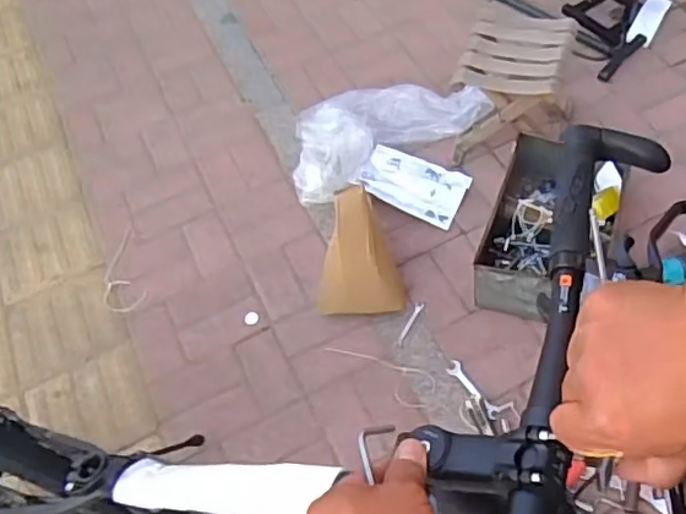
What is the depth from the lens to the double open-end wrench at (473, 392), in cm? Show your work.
Edges: (449, 365), (494, 419)
Actual size parallel to the image plane ≈ 14.7 cm
Size in pixels = √((494 - 449)² + (419 - 365)²) = 70 px
Focal length ≈ 690 px
Depth = focal length × actual size / size in pixels = 690 × 14.7 / 70 = 144.9 cm
